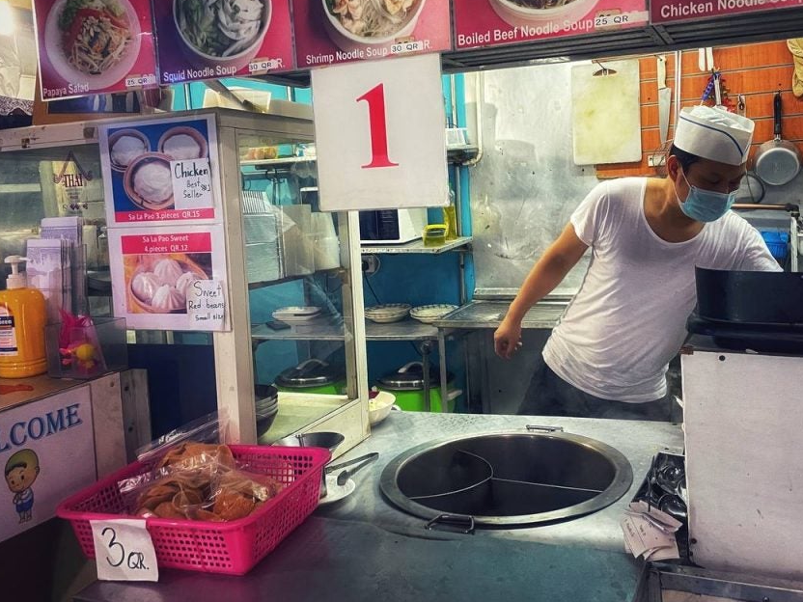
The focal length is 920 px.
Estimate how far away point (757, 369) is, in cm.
120.2
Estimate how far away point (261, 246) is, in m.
1.601
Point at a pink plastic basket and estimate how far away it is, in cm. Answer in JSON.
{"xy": [214, 533], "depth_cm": 126.1}
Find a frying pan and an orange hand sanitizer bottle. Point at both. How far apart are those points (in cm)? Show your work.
Frying pan: at (777, 153), depth: about 321.5 cm
Orange hand sanitizer bottle: at (18, 326), depth: about 156.9 cm
Offset across the image: about 190.5 cm
Depth offset = 321.5 - 156.9 = 164.6 cm
Distance = sqrt(offset across the image^2 + depth offset^2) = sqrt(190.5^2 + 164.6^2) = 251.8 cm
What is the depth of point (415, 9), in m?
1.344
